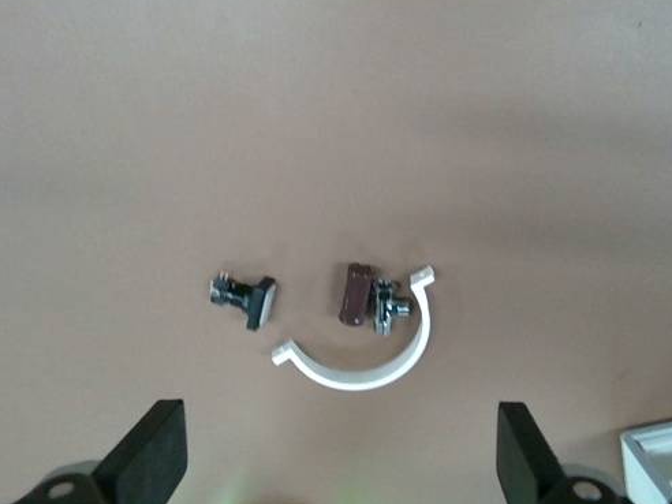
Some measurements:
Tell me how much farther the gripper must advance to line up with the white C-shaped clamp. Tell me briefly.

The approach-axis offset between the TCP and the white C-shaped clamp is 42.0 centimeters.

